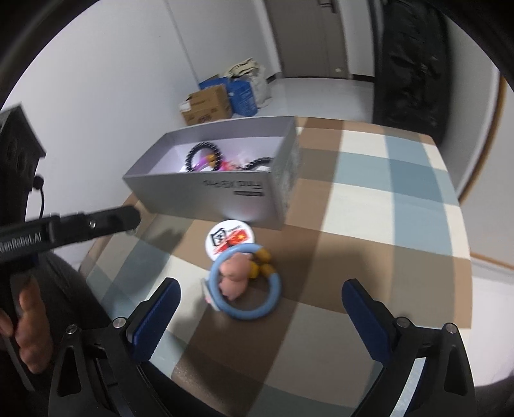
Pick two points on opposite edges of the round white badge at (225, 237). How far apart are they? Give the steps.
Physical size: about 4.3 cm
Opposite edges: (205, 247), (249, 226)
Size in the image = sqrt((249 - 205)^2 + (247 - 226)^2) = 49 px
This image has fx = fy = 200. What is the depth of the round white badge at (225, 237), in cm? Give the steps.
Depth = focal length * physical size / size in the image = 200 * 4.3 / 49 = 17.6 cm
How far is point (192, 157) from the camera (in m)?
0.235
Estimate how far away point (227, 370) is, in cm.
10.5
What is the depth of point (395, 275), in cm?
11.9
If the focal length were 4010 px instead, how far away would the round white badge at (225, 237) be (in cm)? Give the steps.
Depth = focal length * physical size / size in the image = 4010 * 4.3 / 49 = 351.9 cm
